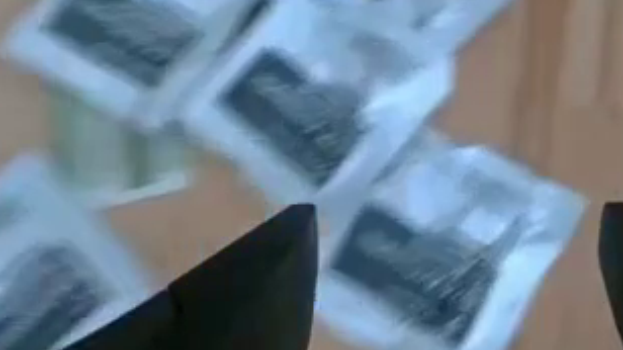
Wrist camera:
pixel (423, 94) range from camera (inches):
6.4
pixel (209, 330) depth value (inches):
2.7
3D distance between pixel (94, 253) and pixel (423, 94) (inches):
3.6
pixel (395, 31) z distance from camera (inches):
6.6
